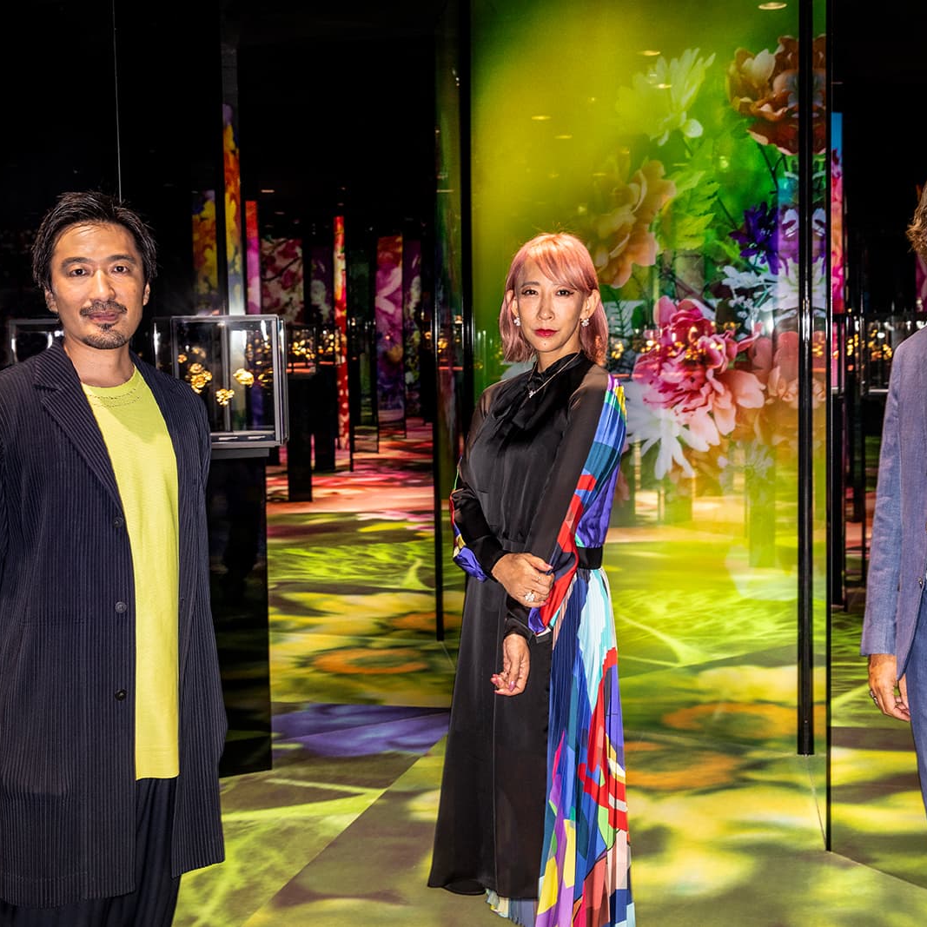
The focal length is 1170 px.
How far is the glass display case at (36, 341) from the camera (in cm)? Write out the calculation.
Endpoints: (7, 336), (62, 336)
True size ≈ 17.3 cm
Size in pixels = 62 - 7 = 55 px
Distance from the camera = focal length · true size / size in pixels = 1170 · 17.3 / 55 = 368.0 cm
